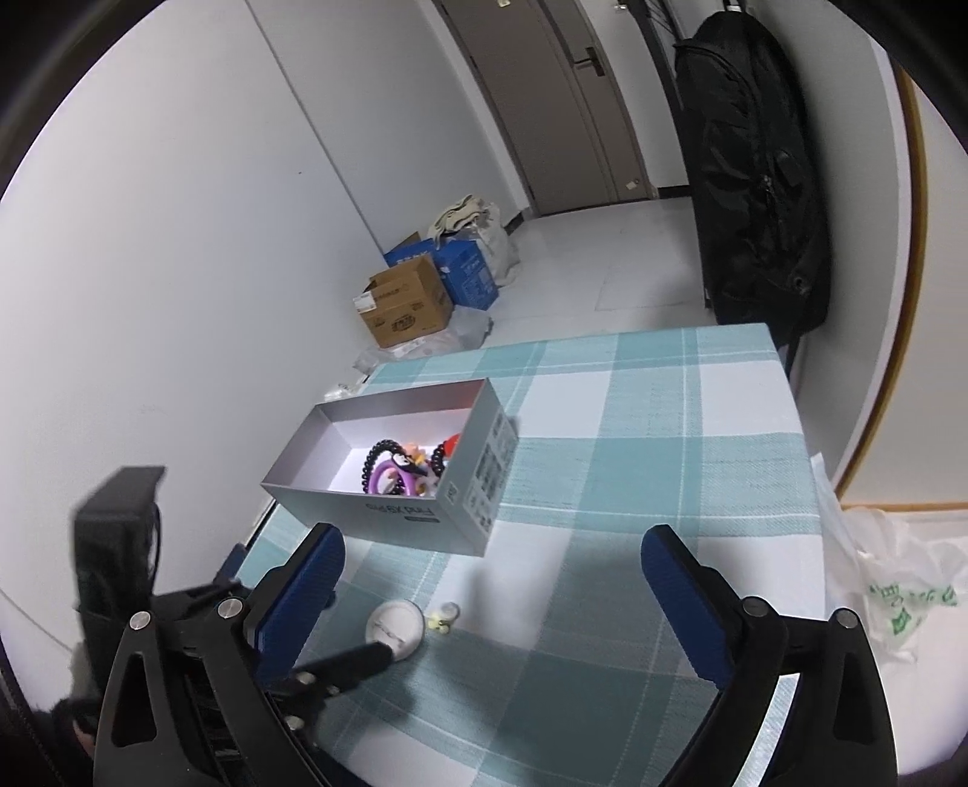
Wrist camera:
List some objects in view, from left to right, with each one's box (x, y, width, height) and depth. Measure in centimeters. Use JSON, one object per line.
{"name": "gray cardboard box", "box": [262, 380, 255, 176], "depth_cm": 31.2}
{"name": "white plastic bag", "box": [353, 306, 139, 69], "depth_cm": 122.6}
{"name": "brown cardboard box", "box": [354, 254, 99, 93], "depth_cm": 112.9}
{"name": "black beaded bracelet", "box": [362, 440, 43, 55], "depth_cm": 27.9}
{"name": "purple hair tie", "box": [367, 458, 53, 38], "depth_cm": 24.7}
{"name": "blue box", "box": [384, 240, 114, 70], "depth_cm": 132.0}
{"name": "small yellow hair clip", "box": [427, 602, 33, 32], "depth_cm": 19.0}

